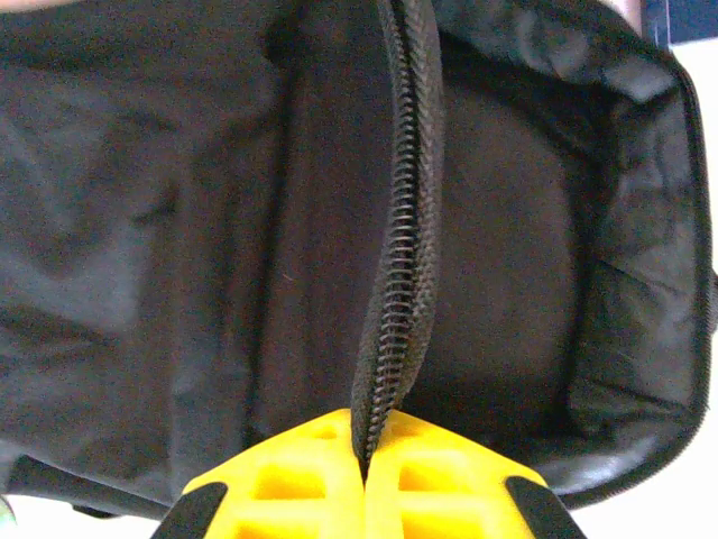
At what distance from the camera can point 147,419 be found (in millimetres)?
224

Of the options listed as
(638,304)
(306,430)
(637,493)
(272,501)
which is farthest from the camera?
(637,493)

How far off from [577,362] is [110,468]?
23.3cm

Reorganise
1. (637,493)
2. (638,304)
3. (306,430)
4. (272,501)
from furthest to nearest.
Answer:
(637,493)
(638,304)
(306,430)
(272,501)

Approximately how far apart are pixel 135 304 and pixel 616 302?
0.757 ft

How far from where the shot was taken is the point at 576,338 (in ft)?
0.659

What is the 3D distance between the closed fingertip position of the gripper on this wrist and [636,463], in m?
0.136

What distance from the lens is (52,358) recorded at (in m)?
0.233

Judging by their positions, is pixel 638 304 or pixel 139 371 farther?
pixel 139 371

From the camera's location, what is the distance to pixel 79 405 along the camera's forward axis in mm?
227

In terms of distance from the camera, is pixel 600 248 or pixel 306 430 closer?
pixel 306 430

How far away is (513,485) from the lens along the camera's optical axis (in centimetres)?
6.2

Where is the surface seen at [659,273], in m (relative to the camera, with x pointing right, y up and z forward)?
(0.121, -0.002, 0.177)

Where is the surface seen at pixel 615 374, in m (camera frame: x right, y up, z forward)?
(0.108, -0.045, 0.185)

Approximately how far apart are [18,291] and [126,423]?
0.308ft

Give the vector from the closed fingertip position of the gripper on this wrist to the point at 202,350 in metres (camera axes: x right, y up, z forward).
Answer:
(-0.079, -0.006, 0.124)

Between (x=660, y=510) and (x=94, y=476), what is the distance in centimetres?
28.6

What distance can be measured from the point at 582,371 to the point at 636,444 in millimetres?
35

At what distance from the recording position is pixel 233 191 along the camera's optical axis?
0.737 ft

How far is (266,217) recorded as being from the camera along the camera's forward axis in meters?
0.223

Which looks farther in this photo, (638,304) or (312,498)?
(638,304)

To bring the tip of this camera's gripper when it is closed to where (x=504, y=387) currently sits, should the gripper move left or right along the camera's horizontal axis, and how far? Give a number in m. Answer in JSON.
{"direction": "right", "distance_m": 0.066}

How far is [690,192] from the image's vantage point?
0.172 m

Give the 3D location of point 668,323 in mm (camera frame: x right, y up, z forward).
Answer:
(122, -22, 173)

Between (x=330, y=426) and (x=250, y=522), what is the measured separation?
0.026m

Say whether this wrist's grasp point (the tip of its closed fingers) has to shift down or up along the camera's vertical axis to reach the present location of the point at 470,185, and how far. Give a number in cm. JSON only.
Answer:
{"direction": "up", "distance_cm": 7.6}

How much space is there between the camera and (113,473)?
0.723 feet
